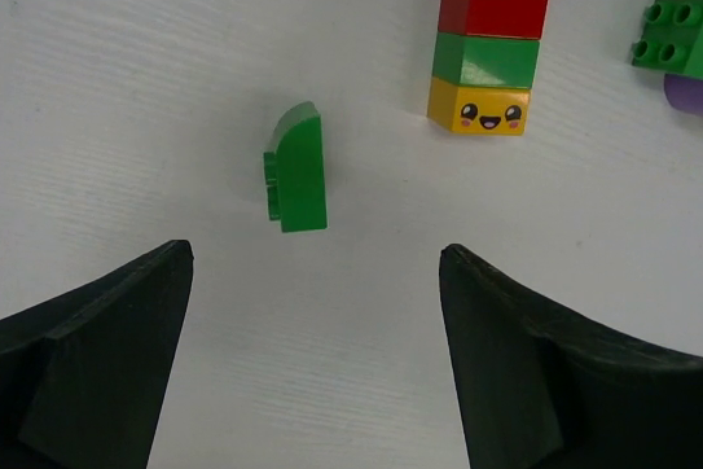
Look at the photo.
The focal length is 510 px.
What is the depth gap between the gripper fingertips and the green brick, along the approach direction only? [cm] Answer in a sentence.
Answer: Ignoring sideways offset, the green brick is ahead of the fingertips along the gripper's axis by 5.0 centimeters.
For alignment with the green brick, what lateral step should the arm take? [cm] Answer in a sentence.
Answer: The sideways correction needed to align the end effector with the green brick is 0.7 centimeters to the left.
